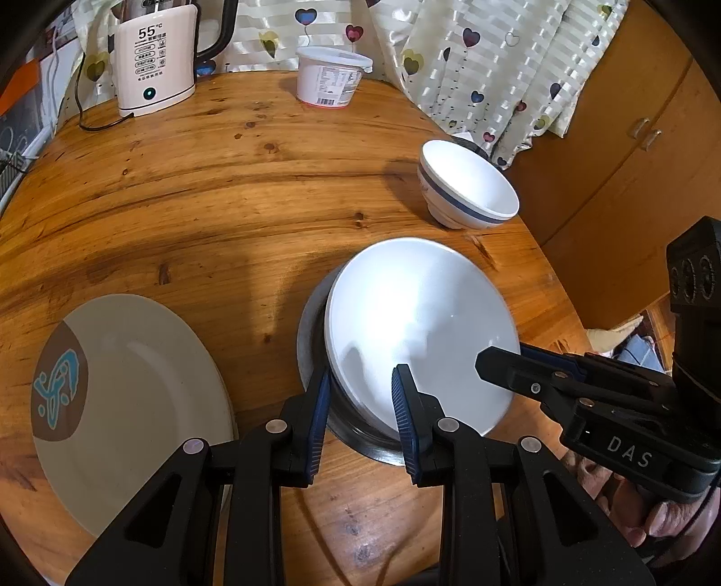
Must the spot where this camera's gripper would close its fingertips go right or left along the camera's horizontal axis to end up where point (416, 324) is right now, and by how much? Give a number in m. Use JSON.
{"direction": "right", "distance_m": 0.037}

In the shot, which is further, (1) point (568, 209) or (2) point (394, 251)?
(1) point (568, 209)

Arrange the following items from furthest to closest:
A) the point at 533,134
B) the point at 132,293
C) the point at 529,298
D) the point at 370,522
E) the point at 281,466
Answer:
the point at 533,134 > the point at 529,298 > the point at 132,293 > the point at 370,522 > the point at 281,466

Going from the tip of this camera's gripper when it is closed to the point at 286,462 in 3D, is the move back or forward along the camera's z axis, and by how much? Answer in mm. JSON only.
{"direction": "back", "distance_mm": 63}

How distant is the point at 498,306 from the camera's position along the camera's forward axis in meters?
0.153

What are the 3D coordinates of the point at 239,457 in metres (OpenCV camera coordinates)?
(-0.033, 0.042, 0.062)

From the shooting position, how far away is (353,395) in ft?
0.357

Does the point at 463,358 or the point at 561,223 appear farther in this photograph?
the point at 561,223

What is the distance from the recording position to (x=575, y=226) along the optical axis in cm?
71.2

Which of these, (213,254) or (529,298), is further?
(529,298)

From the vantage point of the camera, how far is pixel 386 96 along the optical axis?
0.451m

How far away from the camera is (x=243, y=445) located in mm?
68

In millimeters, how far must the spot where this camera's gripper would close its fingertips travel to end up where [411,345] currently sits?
50

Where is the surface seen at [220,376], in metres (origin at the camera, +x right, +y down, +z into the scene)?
(-0.069, 0.037, 0.124)

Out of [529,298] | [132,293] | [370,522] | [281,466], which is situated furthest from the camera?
[529,298]

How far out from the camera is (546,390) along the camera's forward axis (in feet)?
0.332

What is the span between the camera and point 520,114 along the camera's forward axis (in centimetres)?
64.0

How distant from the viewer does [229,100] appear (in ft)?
1.012

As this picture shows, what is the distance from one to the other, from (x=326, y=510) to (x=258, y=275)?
165 millimetres

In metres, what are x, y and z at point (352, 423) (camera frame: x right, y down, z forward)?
(-0.003, 0.057, 0.123)

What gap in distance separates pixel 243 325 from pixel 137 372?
0.256 ft

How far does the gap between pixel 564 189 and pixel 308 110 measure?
877mm

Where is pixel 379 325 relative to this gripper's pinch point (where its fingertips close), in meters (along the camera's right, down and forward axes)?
(0.012, -0.022, 0.022)

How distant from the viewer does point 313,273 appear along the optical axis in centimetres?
20.3

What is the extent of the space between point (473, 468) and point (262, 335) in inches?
5.82

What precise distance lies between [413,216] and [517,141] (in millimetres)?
815

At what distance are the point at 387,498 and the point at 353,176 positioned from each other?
28.9cm
